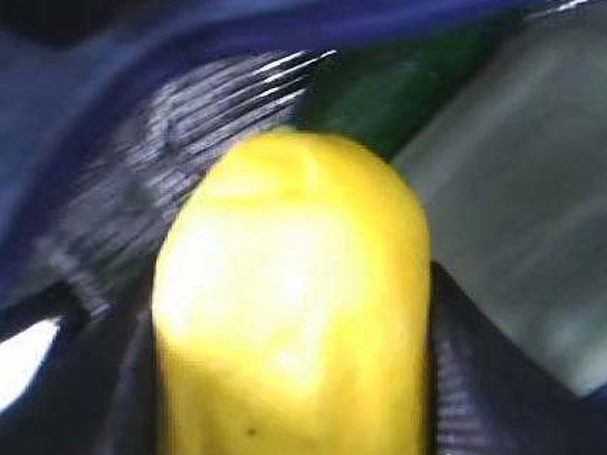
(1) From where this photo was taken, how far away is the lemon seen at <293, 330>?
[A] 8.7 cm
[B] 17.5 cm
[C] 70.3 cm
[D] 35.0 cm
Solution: A
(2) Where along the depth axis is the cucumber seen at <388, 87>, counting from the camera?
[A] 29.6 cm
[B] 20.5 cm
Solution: B
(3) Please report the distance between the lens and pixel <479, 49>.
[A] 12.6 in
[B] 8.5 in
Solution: B
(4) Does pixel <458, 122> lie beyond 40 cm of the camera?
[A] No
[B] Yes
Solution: A
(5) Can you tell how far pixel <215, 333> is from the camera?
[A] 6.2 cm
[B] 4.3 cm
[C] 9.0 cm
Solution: C
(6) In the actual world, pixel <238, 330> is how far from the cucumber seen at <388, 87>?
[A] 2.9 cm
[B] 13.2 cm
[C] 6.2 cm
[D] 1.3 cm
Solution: B
